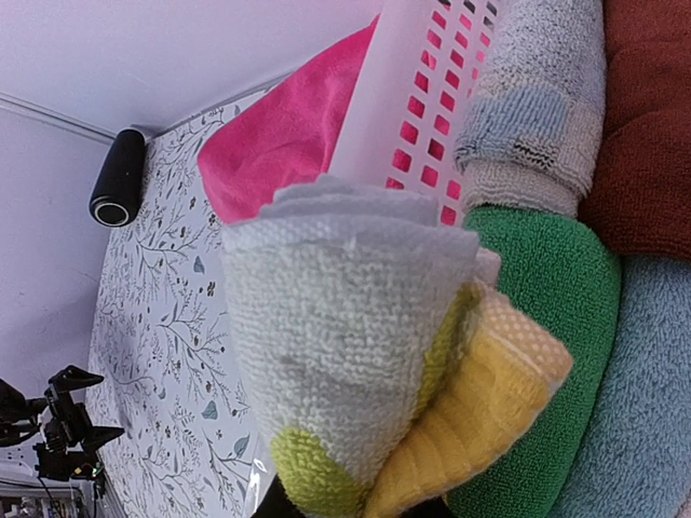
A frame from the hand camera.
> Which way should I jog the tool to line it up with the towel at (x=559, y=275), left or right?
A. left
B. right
B
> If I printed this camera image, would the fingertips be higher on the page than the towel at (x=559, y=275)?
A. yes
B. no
B
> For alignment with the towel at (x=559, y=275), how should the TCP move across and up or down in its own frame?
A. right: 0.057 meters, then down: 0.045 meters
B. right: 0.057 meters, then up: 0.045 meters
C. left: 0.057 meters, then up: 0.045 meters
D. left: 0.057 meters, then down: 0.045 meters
B
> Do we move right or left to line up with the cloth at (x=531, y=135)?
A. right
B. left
A
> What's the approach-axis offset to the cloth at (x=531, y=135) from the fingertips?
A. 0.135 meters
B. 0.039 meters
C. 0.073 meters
B
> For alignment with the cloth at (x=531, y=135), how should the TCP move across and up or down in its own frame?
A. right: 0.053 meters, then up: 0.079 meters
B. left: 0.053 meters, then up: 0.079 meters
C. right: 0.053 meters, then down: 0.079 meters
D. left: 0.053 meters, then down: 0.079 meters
A
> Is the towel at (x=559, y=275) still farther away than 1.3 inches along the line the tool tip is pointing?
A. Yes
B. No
B
